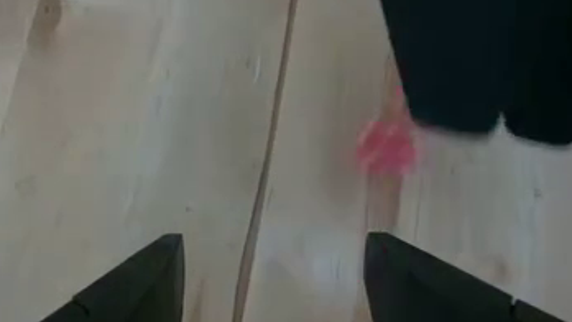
What's the camera depth reading for point x=436, y=219?
Answer: roughly 176mm
distance camera point x=272, y=115
Answer: roughly 176mm
How far is point x=520, y=220 from where the picture was taken?
Answer: roughly 180mm
Is point x=262, y=66 out past 90mm from the camera?
Answer: yes
